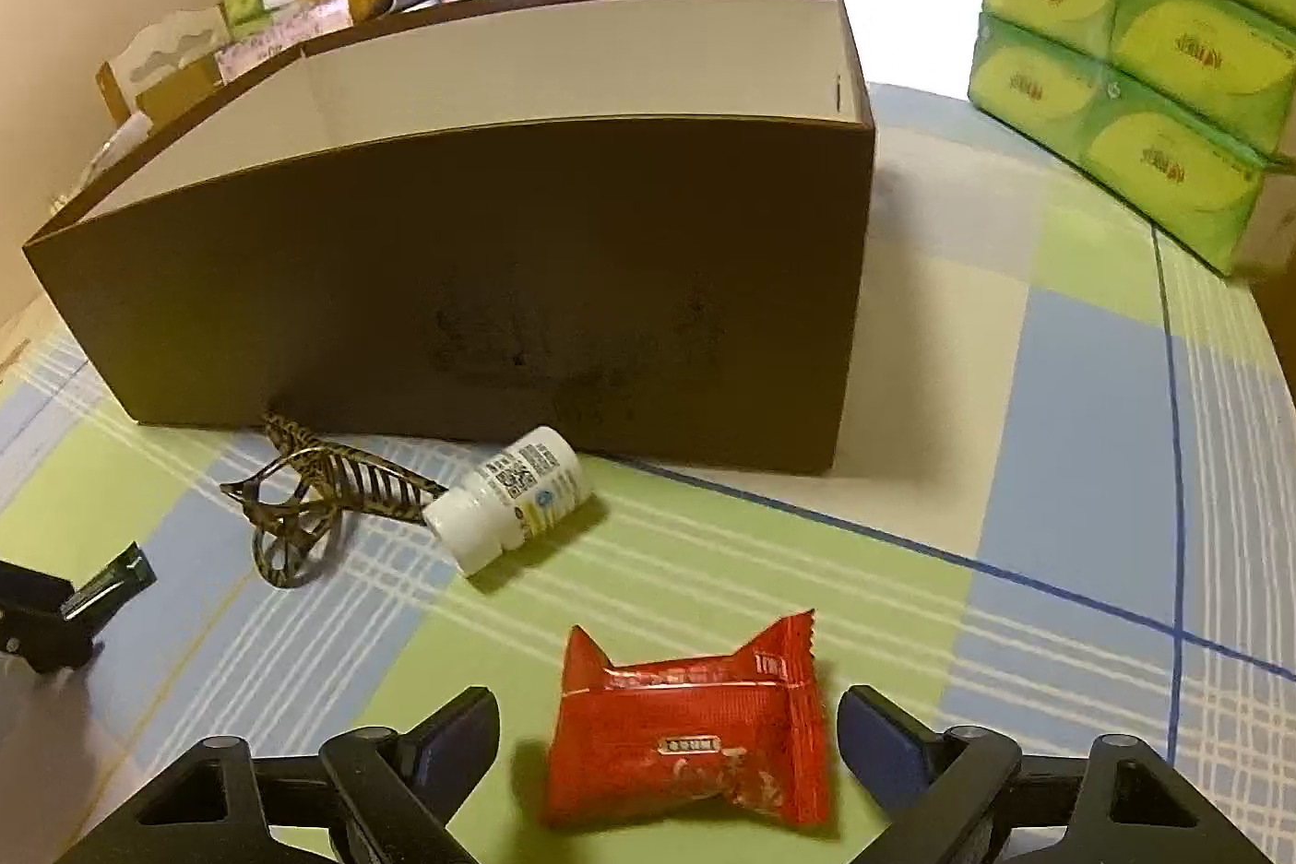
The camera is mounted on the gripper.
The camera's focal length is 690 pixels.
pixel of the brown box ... (497,298)
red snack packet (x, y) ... (692,739)
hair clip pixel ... (320,493)
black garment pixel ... No black garment visible.
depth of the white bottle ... 0.190 m.
